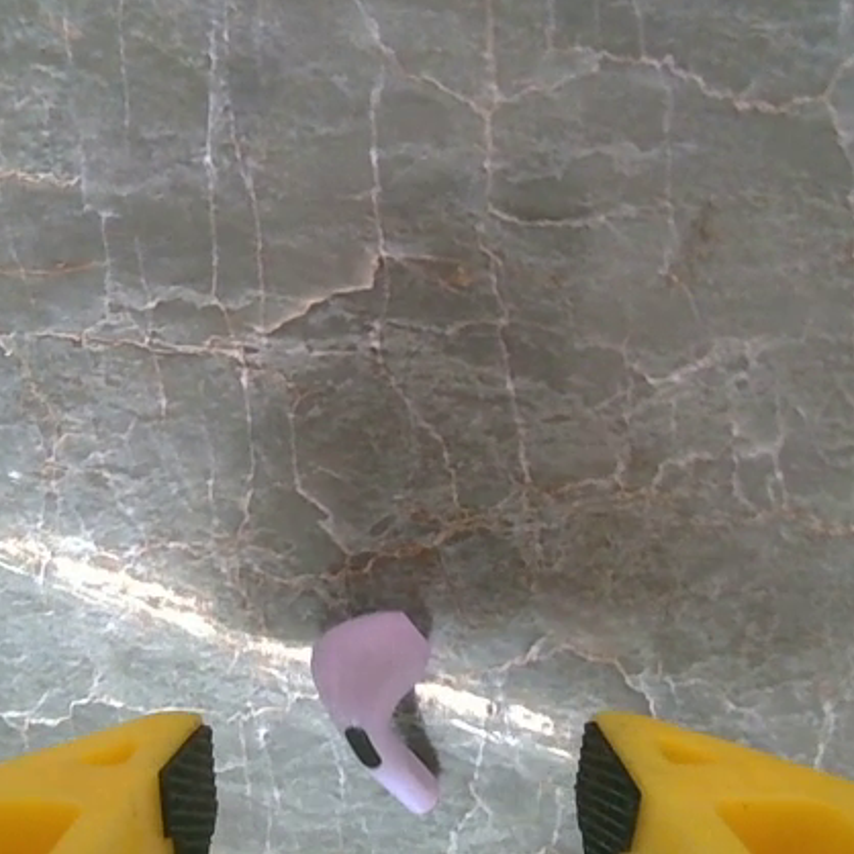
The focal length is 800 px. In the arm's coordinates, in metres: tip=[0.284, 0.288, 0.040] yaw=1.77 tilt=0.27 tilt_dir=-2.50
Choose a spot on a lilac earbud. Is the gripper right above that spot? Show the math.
Lilac earbud: at (374, 703)
Where the gripper would land: (408, 681)
Gap right in the image ~ -0.004 m
Gap up in the image ~ 0.000 m
Image right, in the arm's axes = (cos(yaw), sin(yaw)) = (cos(1.77), sin(1.77)) = (-0.198, 0.980)
Image up, in the arm's axes = (-sin(yaw), cos(yaw)) = (-0.980, -0.198)
Move = gap right * image right + gap up * image up = -0.004 * (-0.198, 0.980) + 0.000 * (-0.980, -0.198) = (0.001, -0.004) m
Target = tip + move = (0.284, 0.288) + (0.001, -0.004) = (0.285, 0.284) m
Distance to move = sqrt(0.001**2 + (-0.004)**2) = 0.004 m
Lined up (within 0.02 m)? 0.004 < 0.02, so yes
